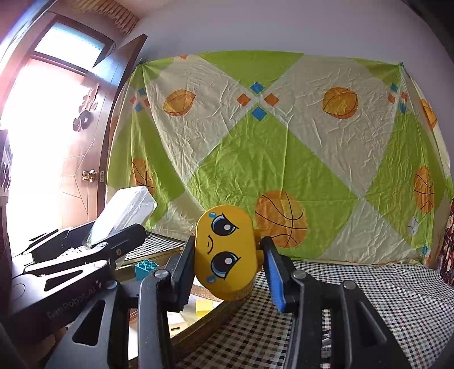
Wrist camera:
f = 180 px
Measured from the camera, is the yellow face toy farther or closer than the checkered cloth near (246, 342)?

closer

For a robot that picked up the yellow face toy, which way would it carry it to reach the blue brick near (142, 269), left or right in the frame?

left

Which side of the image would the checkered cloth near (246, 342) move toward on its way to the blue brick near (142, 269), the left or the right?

left

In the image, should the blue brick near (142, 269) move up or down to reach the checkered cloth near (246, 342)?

down

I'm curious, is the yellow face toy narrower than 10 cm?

Yes.

